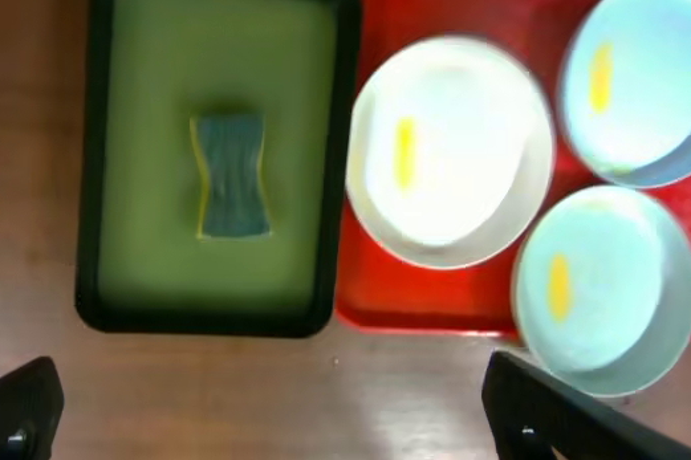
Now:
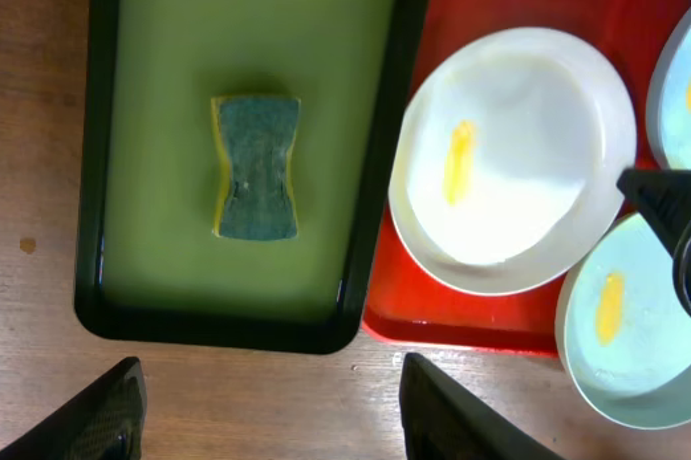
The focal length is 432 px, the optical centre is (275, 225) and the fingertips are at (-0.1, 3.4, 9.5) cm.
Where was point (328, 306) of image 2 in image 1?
[305, 296]
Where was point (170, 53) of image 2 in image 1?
[154, 86]
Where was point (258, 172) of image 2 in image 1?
[232, 178]
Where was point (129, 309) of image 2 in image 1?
[124, 311]
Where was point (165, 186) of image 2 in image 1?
[153, 198]
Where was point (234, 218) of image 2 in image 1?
[214, 218]
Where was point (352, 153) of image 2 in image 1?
[313, 156]
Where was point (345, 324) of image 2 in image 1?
[321, 308]
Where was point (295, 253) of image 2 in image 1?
[271, 249]
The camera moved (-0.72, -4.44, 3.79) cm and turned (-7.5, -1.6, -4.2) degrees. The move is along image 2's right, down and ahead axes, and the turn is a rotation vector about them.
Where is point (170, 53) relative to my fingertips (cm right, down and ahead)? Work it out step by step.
Same point in image 1: (154, 86)
Lens distortion: small
Corrected for the turn = (154, 86) rotated by (7.5, 1.6, 4.2) degrees = (174, 13)
Shift in y = 13 − 53 = -40 px
Pixels from centre = 13 − 225 = -212 px
Depth = (focal length × move down − pixels from centre × move ahead) / shift = (432 × (-4.44) − (-212) × 3.79) / (-40) = (-1918.08 − (-803.48)) / (-40) = -1114.6 / (-40) = 27.9 cm
Right of the camera = (x − centre x) × depth / focal length = (170 − 275) × 27.9 / 432 = -6.8 cm
Down from the camera = (y − centre y) × depth / focal length = (53 − 225) × 27.9 / 432 = -11.1 cm
Offset = (right, down, depth) − fingertips = (-6.8, -11.1, 27.9) − (-0.1, 3.4, 9.5) = (-6.7, -14.5, 18.4) cm
Would closing now pinch that exact spot? no
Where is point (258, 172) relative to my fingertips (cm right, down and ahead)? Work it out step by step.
Same point in image 1: (232, 178)
Lens distortion: small
Corrected for the turn = (232, 178) rotated by (7.5, 1.6, 4.2) degrees = (249, 117)
Shift in y = 117 − 172 = -55 px
Pixels from centre = 117 − 225 = -108 px
Depth = (focal length × move down − pixels from centre × move ahead) / shift = (432 × (-4.44) − (-108) × 3.79) / (-55) = (-1918.08 − (-409.32)) / (-55) = -1508.76 / (-55) = 27.4 cm
Right of the camera = (x − centre x) × depth / focal length = (258 − 275) × 27.4 / 432 = -1.1 cm
Down from the camera = (y − centre y) × depth / focal length = (172 − 225) × 27.4 / 432 = -3.4 cm
Offset = (right, down, depth) − fingertips = (-1.1, -3.4, 27.4) − (-0.1, 3.4, 9.5) = (-1.0, -6.8, 17.9) cm
Would closing now pinch that exact spot? no
